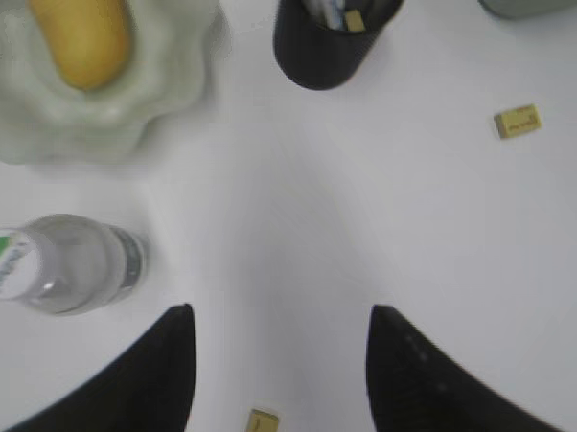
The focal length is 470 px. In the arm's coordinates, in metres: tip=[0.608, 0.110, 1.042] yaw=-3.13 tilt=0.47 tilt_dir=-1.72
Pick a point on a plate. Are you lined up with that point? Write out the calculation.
Plate: at (170, 91)
Spot straight below the gripper: (249, 287)
Error right in the image ≈ -0.061 m
Error up in the image ≈ 0.146 m
Image right, in the arm's axes = (cos(yaw), sin(yaw)) = (cos(-3.13), sin(-3.13)) = (-1.000, -0.012)
Image up, in the arm's axes = (-sin(yaw), cos(yaw)) = (0.012, -1.000)
Move = error right × image right + error up × image up = -0.061 × (-1.000, -0.012) + 0.146 × (0.012, -1.000) = (0.063, -0.145) m
New position = tip + move = (0.608, 0.110) + (0.063, -0.145) = (0.671, -0.035) m
Distance to move = √(0.063² + (-0.145)²) = 0.158 m
Lined up (within 0.02 m)? 0.158 ≥ 0.02, so no
